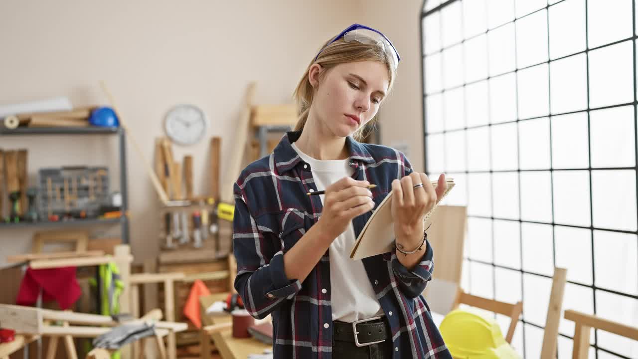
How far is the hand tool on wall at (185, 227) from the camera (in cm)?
410.5
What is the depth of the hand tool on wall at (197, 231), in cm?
412.5
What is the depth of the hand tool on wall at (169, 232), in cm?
409.8
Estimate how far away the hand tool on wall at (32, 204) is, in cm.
392.2
